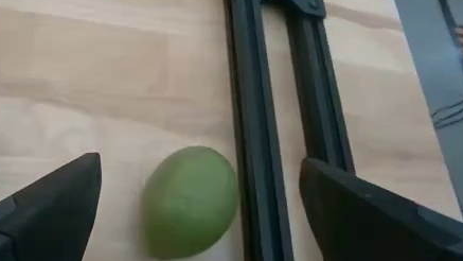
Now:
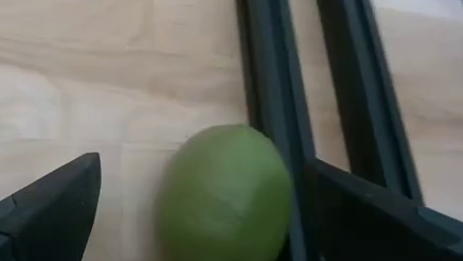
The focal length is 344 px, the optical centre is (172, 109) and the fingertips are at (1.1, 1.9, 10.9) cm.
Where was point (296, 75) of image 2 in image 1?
[270, 118]
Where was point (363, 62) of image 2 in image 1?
[323, 107]
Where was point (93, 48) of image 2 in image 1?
[123, 94]
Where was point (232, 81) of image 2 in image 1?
[225, 121]
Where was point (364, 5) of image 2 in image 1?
[326, 63]
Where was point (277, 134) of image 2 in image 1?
[255, 159]
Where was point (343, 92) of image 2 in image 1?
[308, 130]
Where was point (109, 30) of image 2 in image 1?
[135, 81]
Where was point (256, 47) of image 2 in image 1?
[243, 97]
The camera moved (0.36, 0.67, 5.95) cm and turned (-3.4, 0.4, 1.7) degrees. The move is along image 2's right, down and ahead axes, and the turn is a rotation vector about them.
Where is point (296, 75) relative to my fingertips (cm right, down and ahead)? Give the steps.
In image 1: (270, 118)
Lens distortion: small
With the camera's turn undone = (270, 118) rotated by (3.4, -0.4, -1.7) degrees = (267, 95)
Shift in x = 267 - 296 = -29 px
Pixels from centre = 267 - 172 = 95 px
Depth = (focal length * move right - pixels from centre * move ahead) / shift = (344 * 0.36 - 95 * 5.95) / (-29) = (123.84 - 565.25) / (-29) = -441.41 / (-29) = 15.2 cm
Right of the camera = (x - centre x) * depth / focal length = (296 - 172) * 15.2 / 344 = 5.5 cm
Down from the camera = (y - centre y) * depth / focal length = (75 - 109) * 15.2 / 344 = -1.5 cm
Offset = (right, down, depth) - fingertips = (5.5, -1.5, 15.2) - (1.1, 1.9, 10.9) = (4.4, -3.4, 4.3) cm
Between the fingers? no
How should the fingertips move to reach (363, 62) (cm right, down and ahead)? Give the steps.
In image 1: (323, 107)
Lens distortion: small
With the camera's turn undone = (323, 107) rotated by (3.4, -0.4, -1.7) degrees = (320, 82)
Shift in x = 320 - 363 = -43 px
Pixels from centre = 320 - 172 = 148 px
Depth = (focal length * move right - pixels from centre * move ahead) / shift = (344 * 0.36 - 148 * 5.95) / (-43) = (123.84 - 880.6) / (-43) = -756.76 / (-43) = 17.6 cm
Right of the camera ~ 9.9 cm
Down from the camera ~ -2.5 cm
Offset = (right, down, depth) - fingertips = (9.9, -2.5, 17.6) - (1.1, 1.9, 10.9) = (8.8, -4.4, 6.7) cm
Between the fingers? no
